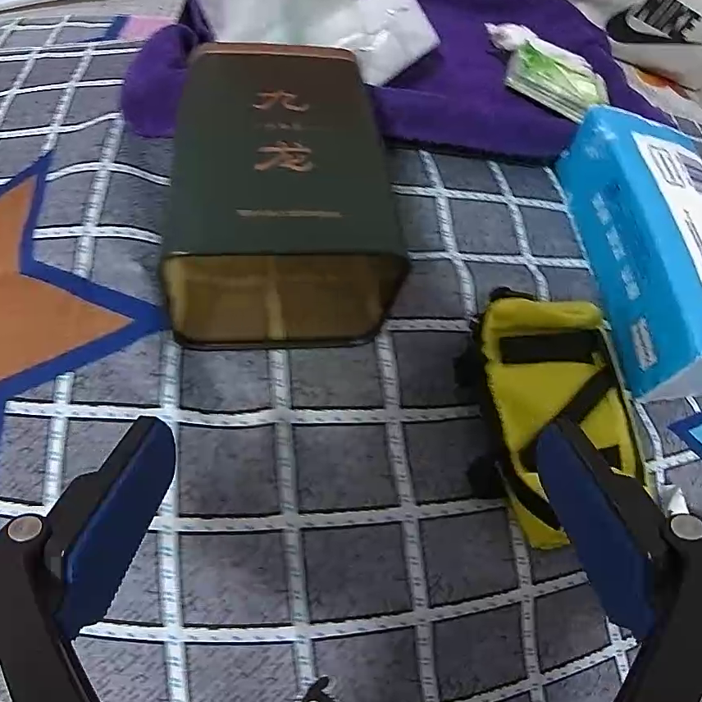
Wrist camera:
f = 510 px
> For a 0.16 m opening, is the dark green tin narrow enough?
Yes.
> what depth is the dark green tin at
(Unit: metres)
0.156 m.
